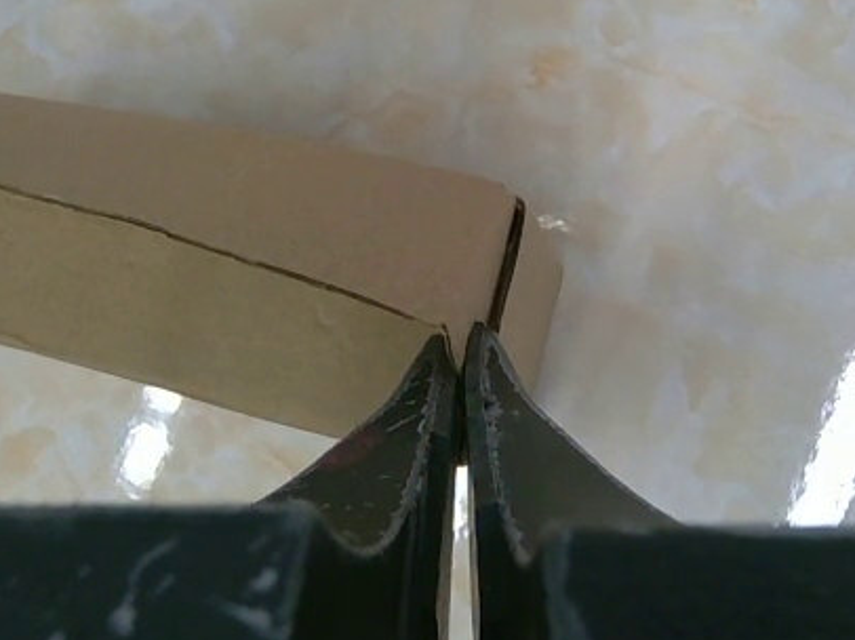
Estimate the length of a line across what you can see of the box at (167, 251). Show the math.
Actual span ≈ 5.6 cm
Opposite edges: (138, 380), (197, 123)
Span in the image = sqrt((197 - 138)^2 + (380 - 123)^2) = 264 px
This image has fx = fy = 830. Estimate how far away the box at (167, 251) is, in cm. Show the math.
Depth = focal length * actual span / span in the image = 830 * 5.6 / 264 = 17.6 cm
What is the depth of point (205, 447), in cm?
26.0
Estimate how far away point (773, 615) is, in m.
0.031
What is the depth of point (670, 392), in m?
0.235
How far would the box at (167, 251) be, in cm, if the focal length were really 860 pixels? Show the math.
Depth = focal length * actual span / span in the image = 860 * 5.6 / 264 = 18.2 cm
